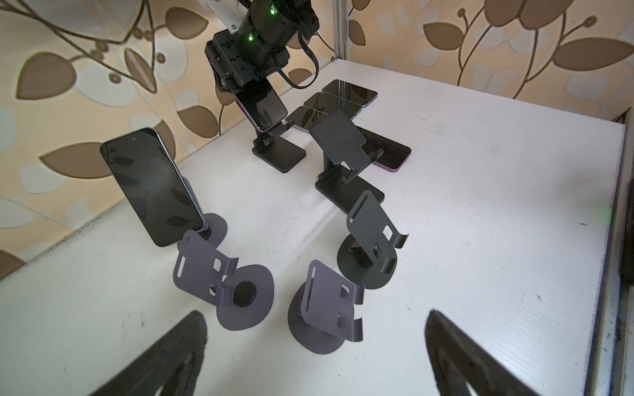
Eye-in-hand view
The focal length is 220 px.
Along the gripper's pointing direction, the purple phone at (266, 104) lies ahead of the fingertips by 37.3 centimetres.
For alignment with the grey stand at (328, 309), the direction of travel is right.
In the plane at right angles to the fingers, the tool must move to align with the purple phone at (266, 104) by 8.7 centimetres left and 4.9 centimetres up.
The off-center distance of the black stand at (279, 156) from the gripper centerline is 7.5 centimetres left.
The approach-axis offset between the TCP and the grey stand at (328, 309) is 9.5 centimetres.
In the pointing direction, the distance still to close between the jaws and the black stand at (279, 156) is 40.6 centimetres.
